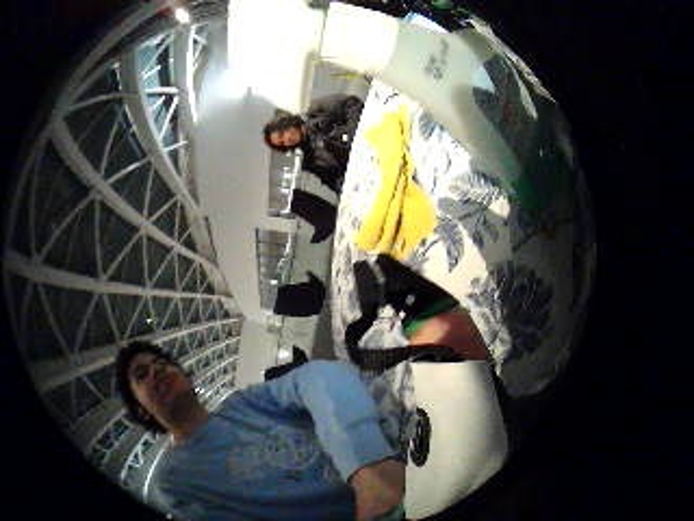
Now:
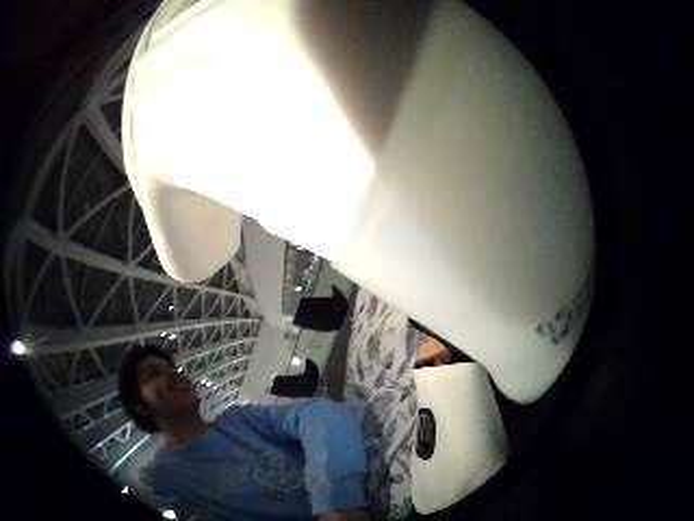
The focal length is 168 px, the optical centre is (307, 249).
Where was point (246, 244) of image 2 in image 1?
[215, 243]
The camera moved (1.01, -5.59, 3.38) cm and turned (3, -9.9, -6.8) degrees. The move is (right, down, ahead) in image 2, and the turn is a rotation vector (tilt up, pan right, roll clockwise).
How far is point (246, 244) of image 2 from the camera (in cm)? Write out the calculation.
Match in image 1: (215, 243)
Lens distortion: too large to triangulate
Estimated depth ≈ 591.2 cm
